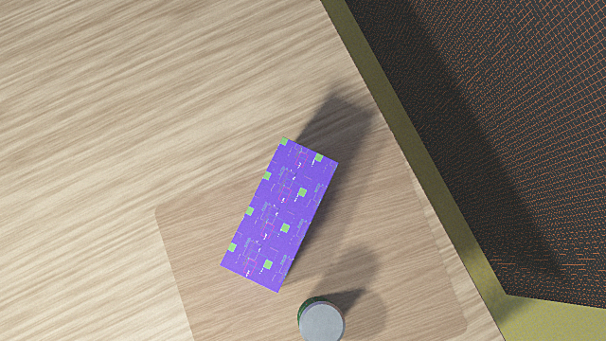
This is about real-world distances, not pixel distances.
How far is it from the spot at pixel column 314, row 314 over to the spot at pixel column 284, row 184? Roughly 7.4 in.
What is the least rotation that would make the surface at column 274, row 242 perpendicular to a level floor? Roughly 90°.
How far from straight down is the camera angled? Roughly 9°.
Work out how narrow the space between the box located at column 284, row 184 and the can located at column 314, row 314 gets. Roughly 1.8 in.
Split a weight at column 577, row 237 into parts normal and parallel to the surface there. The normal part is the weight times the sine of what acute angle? Roughly 0°.
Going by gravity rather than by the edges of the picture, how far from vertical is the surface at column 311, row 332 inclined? Roughly 90°.
